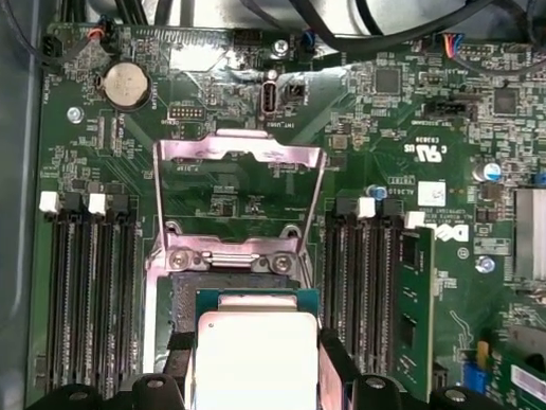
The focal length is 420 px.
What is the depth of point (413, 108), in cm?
20.0
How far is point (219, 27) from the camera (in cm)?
21.2
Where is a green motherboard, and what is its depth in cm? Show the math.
Pixel: (408, 131)
Endpoints: (36, 214), (515, 214)
Apparent size = 515 - 36 = 479 px
Actual size ≈ 22.5 cm
Depth = focal length * actual size / apparent size = 420 * 22.5 / 479 = 19.7 cm
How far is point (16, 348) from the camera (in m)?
0.182
